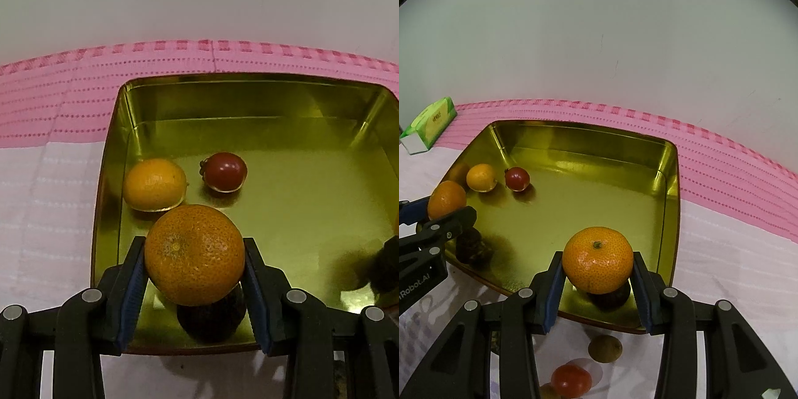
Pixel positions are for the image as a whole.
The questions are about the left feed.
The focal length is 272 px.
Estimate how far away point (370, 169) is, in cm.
20.3
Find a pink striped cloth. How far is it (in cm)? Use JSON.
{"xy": [279, 56], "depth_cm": 28.9}
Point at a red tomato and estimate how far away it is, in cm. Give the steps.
Pixel: (224, 170)
Endpoints: (204, 182), (245, 164)
Span in the image = sqrt((245 - 204)^2 + (182 - 164)^2) = 45 px
Real span ≈ 3.1 cm
Distance from the camera = focal length * real span / span in the image = 272 * 3.1 / 45 = 18.7 cm
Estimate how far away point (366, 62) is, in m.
0.293
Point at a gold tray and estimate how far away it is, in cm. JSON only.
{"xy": [279, 82], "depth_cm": 20.0}
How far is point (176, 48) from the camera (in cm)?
29.2
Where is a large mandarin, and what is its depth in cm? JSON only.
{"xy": [193, 254], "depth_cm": 9.3}
